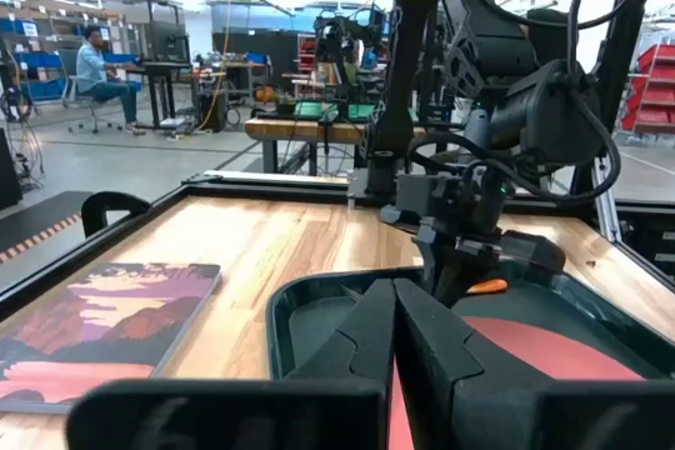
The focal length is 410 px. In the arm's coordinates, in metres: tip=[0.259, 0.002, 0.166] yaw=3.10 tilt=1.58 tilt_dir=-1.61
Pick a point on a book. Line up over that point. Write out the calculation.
Book: pixel (101, 333)
Where the gripper would land: below the image
Error right in the image ~ -0.243 m
Error up in the image ~ 0.218 m
Image right, in the arm's axes = (cos(yaw), sin(yaw)) = (cos(3.10), sin(3.10)) = (-0.999, 0.042)
Image up, in the arm's axes = (-sin(yaw), cos(yaw)) = (-0.042, -0.999)
Move = error right * image right + error up * image up = -0.243 * (-0.999, 0.042) + 0.218 * (-0.042, -0.999) = (0.234, -0.228) m
New position = tip + move = (0.259, 0.002) + (0.234, -0.228) = (0.493, -0.226) m
Distance to move = sqrt(0.234**2 + (-0.228)**2) = 0.327 m
Already lined up (within 0.02 m)? 0.327 >= 0.02, so no
